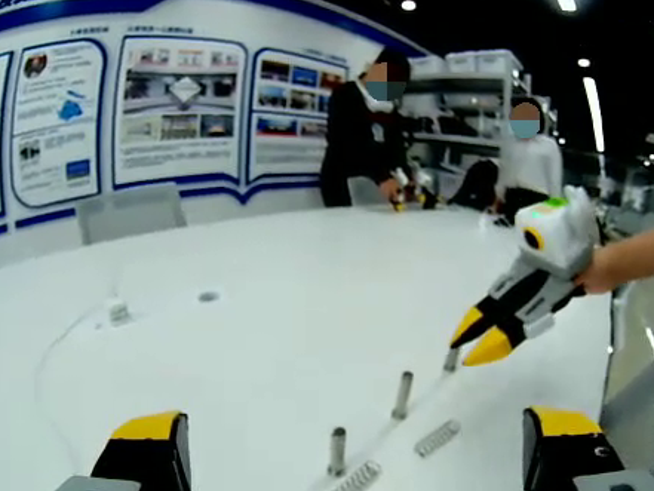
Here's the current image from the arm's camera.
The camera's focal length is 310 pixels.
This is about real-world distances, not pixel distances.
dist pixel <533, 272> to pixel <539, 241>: 5 cm
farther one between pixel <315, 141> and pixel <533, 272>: pixel <315, 141>
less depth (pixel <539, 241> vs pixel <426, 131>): pixel <539, 241>
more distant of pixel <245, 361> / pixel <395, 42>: pixel <395, 42>
